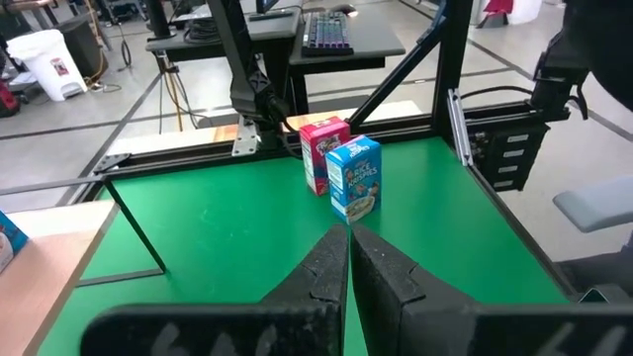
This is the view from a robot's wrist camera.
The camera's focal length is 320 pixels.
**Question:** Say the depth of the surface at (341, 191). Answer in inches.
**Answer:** About 18.6 in from the camera.

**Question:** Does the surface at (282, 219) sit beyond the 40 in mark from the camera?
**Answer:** No.

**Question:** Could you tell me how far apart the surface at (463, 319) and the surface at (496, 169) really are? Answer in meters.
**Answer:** About 0.811 m.

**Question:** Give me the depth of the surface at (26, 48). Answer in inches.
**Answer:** I'd estimate 123.2 in.

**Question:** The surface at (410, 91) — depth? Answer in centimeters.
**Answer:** 270.1 cm.

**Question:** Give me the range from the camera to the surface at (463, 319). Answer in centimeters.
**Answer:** About 3.8 cm.

